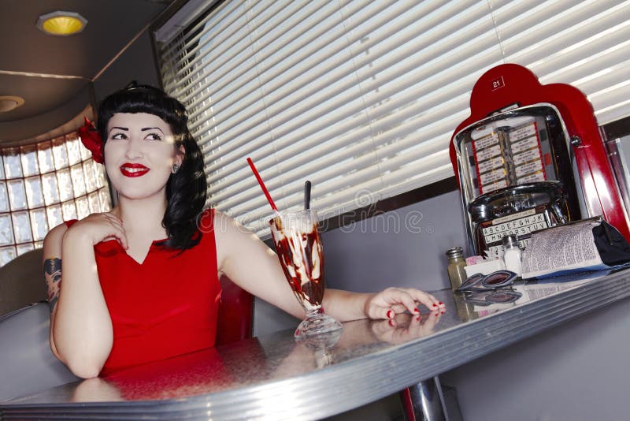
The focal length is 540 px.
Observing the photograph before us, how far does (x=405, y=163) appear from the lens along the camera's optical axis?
1.76m

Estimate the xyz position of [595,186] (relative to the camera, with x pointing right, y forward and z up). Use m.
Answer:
(0.60, 1.15, 0.05)

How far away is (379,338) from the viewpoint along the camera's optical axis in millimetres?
672

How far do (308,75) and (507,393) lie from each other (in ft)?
4.34

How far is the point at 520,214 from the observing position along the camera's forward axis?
47.8 inches

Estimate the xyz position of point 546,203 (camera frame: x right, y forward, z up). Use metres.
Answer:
(0.51, 1.19, 0.02)

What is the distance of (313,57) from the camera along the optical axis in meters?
2.11

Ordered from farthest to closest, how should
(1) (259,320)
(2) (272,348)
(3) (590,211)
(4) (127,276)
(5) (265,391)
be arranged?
1. (1) (259,320)
2. (4) (127,276)
3. (3) (590,211)
4. (2) (272,348)
5. (5) (265,391)

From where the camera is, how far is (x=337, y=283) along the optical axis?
79.7 inches

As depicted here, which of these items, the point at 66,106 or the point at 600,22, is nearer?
the point at 600,22

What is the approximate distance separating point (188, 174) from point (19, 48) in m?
2.09

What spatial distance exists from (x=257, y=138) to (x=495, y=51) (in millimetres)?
1171

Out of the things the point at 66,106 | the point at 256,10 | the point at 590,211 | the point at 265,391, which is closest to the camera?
the point at 265,391

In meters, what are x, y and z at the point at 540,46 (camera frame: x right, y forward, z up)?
(0.60, 1.44, 0.44)

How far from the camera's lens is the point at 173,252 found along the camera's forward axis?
4.92 feet

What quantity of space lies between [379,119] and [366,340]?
128cm

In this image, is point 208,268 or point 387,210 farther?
point 387,210

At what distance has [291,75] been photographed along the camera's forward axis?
2.16 metres

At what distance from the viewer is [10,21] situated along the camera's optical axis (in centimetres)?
277

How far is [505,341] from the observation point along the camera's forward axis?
655mm

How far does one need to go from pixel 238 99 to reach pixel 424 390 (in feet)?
6.26

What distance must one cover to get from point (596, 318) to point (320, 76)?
1.27 m

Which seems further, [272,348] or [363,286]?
[363,286]
